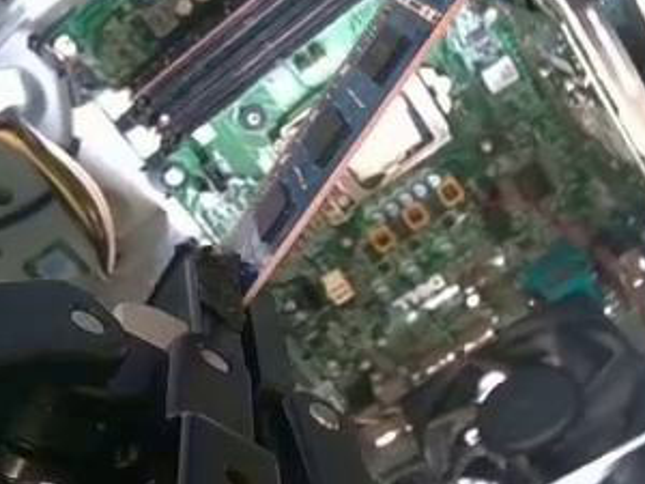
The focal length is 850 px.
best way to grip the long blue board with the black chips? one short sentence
Hold it by its edges and keep off the chips and metal contacts.
Is the distance from the camera to the green motherboard at x=512, y=198 smaller than the distance from the camera to the ram at x=362, y=91? (yes/no)
No
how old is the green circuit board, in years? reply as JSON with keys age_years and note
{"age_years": null, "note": "can't tell the board's age from a photo"}
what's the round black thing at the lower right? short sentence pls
It's a cooling fan.
